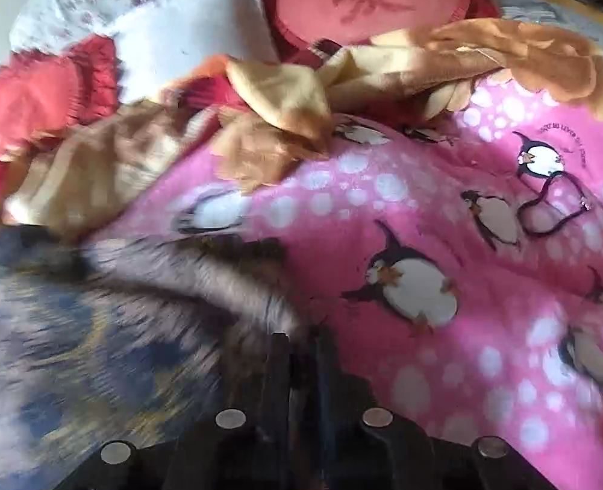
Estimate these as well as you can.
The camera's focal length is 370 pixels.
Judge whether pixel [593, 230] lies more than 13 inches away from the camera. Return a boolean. False
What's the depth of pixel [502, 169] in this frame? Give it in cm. 27.8 centimeters
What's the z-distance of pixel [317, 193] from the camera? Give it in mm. 204 millimeters
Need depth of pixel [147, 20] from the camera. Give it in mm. 535 millimeters
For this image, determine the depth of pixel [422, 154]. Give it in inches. 9.7 inches
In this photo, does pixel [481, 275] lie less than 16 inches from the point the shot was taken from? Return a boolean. True
